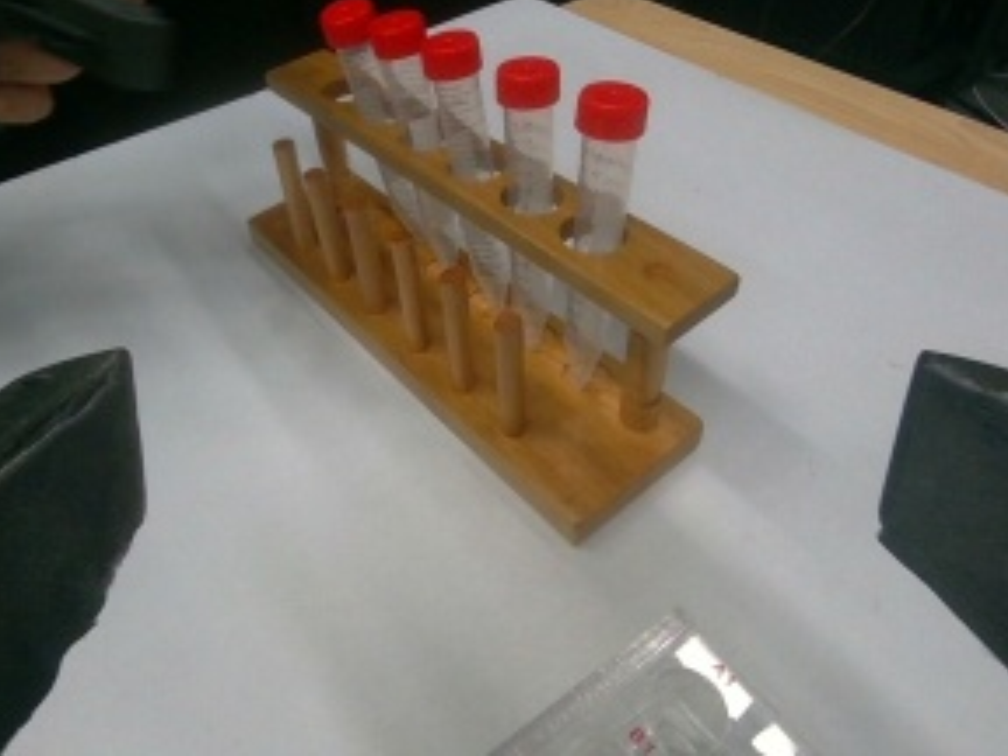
What does the red cap at pixel <610, 99> measure across?
19 mm
Do you think the wooden rack at pixel <579, 446> or the red cap at pixel <610, 99> is closer to the camera?
the red cap
Determine the distance from the red cap at pixel <610, 99> to the wooden rack at pixel <579, 446>.
124 mm
